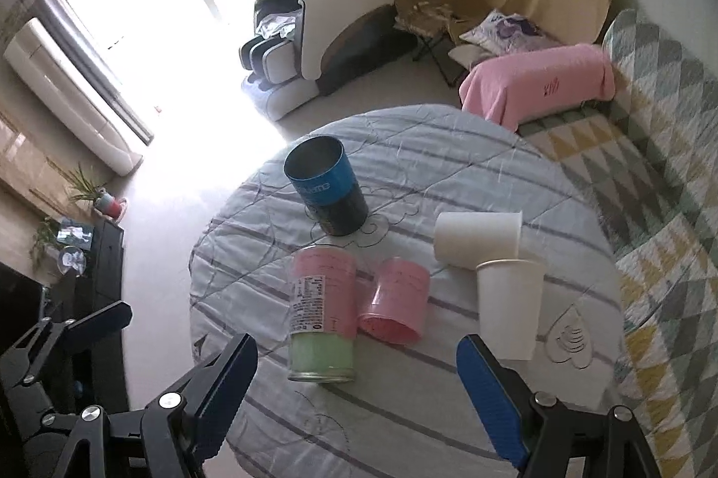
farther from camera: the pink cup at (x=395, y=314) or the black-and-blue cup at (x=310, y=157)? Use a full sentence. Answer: For the pink cup at (x=395, y=314) versus the black-and-blue cup at (x=310, y=157), the deeper object is the black-and-blue cup.
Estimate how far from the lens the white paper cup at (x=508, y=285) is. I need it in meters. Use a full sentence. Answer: Relative to the camera, the white paper cup at (x=508, y=285) sits at a depth of 0.240 meters.
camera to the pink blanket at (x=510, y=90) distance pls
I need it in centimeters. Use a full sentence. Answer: The camera is separated from the pink blanket at (x=510, y=90) by 65.8 centimeters.
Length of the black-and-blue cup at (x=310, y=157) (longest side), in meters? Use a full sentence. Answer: Physically, the black-and-blue cup at (x=310, y=157) is about 0.118 meters in length.
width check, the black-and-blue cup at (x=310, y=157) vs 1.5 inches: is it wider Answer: yes
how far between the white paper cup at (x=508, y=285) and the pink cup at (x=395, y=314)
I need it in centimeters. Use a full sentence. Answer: The vector from the white paper cup at (x=508, y=285) to the pink cup at (x=395, y=314) has a length of 10.3 centimeters.
